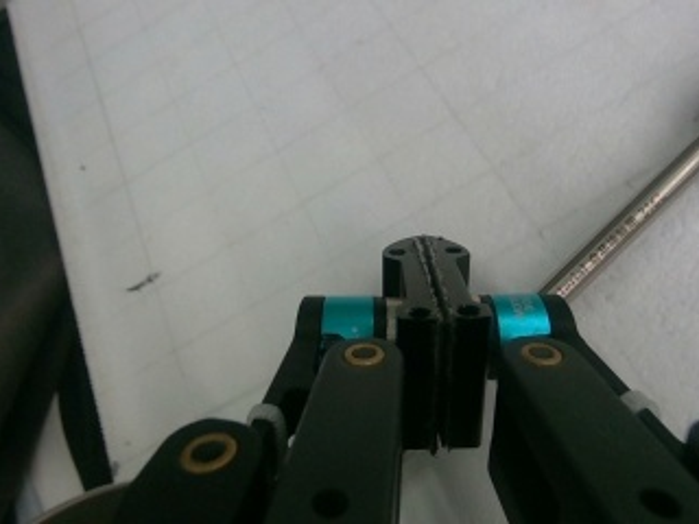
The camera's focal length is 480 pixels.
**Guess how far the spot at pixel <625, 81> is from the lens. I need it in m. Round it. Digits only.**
0.12

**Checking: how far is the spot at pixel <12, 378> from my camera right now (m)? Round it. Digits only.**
0.20

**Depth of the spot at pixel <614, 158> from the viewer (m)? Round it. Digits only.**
0.11

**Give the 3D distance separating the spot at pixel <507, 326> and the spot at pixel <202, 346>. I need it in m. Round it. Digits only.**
0.09

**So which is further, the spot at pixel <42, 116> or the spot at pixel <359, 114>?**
spot at pixel <42, 116>

